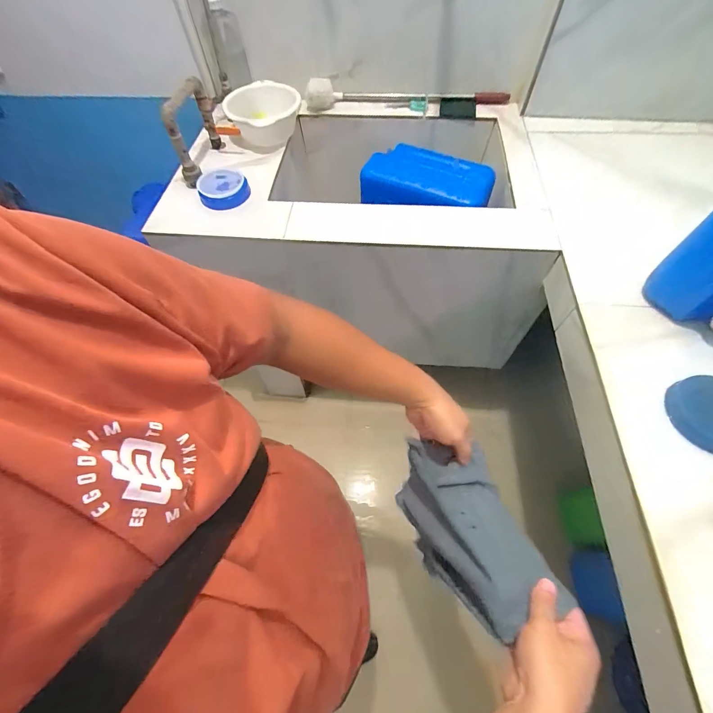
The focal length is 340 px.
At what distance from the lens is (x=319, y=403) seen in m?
1.518

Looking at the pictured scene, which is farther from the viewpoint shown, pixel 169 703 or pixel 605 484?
pixel 605 484

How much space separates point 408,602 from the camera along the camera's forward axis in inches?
50.72

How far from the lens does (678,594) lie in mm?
427

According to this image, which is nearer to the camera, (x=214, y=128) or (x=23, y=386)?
(x=23, y=386)

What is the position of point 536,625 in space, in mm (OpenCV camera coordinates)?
(182, 271, 343)

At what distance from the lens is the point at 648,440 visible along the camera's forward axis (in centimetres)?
51.1

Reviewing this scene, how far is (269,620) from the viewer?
0.849 feet

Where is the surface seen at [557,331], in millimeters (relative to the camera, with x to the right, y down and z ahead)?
(418, -52, 707)

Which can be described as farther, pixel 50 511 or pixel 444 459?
pixel 444 459

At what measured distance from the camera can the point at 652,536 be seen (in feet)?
1.504

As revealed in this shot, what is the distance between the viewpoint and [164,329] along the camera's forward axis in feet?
0.744

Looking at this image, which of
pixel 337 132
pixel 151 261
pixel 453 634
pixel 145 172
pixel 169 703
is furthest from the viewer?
pixel 145 172

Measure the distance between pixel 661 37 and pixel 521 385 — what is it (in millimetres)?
930

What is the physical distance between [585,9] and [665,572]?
3.644 feet

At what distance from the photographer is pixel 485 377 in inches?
46.58

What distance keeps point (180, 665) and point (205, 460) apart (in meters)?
0.110

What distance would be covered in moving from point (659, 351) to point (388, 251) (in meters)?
0.531

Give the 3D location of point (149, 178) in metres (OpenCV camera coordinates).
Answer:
(-0.861, -0.741, 1.416)

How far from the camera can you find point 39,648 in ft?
0.462

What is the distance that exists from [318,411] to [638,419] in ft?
3.908

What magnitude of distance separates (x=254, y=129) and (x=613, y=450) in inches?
41.65

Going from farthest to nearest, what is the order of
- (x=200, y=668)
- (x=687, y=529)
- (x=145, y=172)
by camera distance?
(x=145, y=172), (x=687, y=529), (x=200, y=668)
